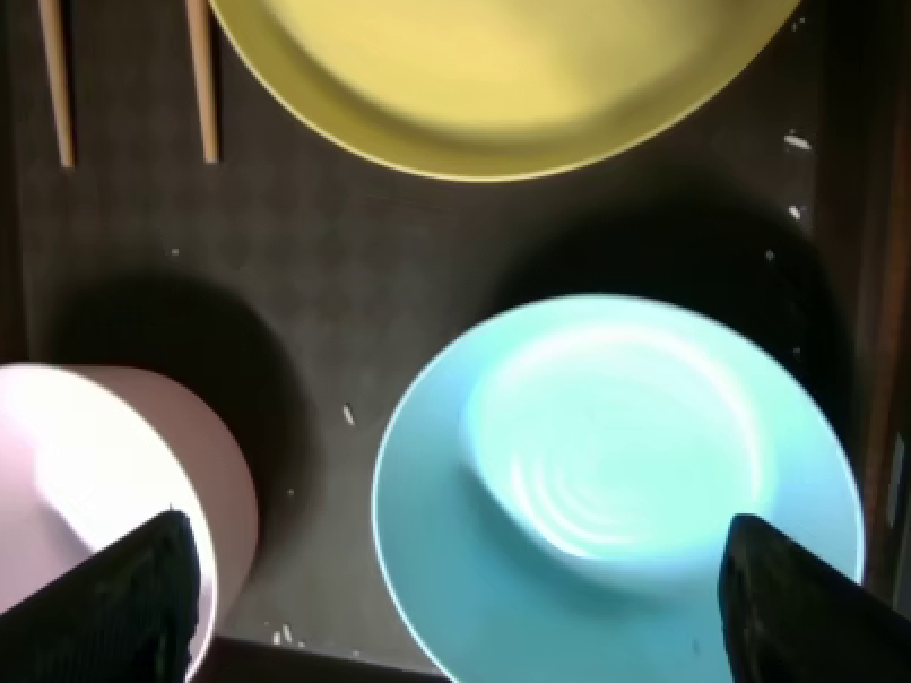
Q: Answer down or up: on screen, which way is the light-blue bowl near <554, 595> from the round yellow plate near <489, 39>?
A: down
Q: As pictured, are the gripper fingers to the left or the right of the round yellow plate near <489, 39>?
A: left
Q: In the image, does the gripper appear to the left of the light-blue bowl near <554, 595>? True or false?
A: true
